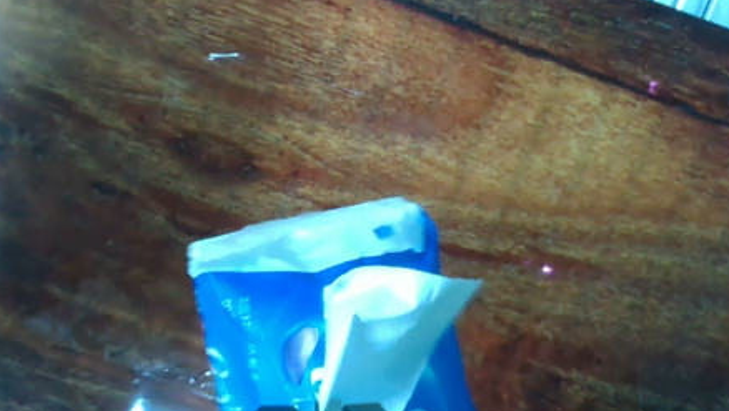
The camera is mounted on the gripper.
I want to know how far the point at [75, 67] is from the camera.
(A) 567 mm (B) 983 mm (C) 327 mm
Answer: A
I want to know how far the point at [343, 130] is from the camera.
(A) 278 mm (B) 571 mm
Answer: B
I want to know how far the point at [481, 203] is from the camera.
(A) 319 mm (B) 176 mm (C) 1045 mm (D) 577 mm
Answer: D
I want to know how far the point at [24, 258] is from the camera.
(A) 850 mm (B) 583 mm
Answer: B
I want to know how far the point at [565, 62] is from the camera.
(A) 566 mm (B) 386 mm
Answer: A
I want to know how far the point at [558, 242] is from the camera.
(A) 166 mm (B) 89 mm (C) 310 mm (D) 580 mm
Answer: D
